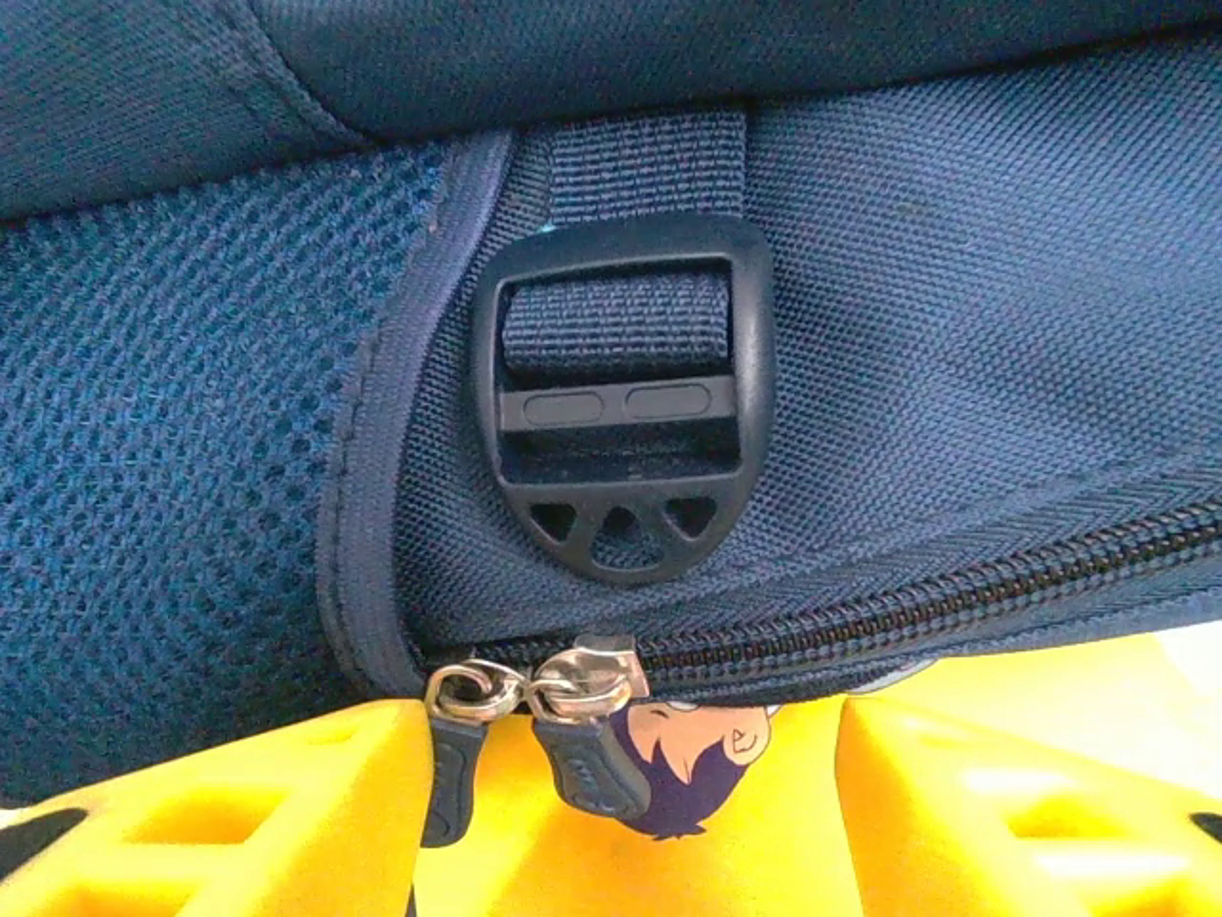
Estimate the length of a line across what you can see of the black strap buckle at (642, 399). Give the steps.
True size ≈ 3.3 cm
Edges: (478, 405), (772, 395)
Apparent size = √((772 − 478)² + (405 − 395)²) = 294 px
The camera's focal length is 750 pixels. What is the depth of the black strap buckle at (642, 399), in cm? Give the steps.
Distance = focal length × true size ÷ apparent size = 750 × 3.3 ÷ 294 = 8.4 cm
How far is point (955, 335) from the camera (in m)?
0.085
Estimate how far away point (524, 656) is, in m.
0.093
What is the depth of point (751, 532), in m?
0.088
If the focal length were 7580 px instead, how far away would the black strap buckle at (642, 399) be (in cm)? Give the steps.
Distance = focal length × true size ÷ apparent size = 7580 × 3.3 ÷ 294 = 85.1 cm
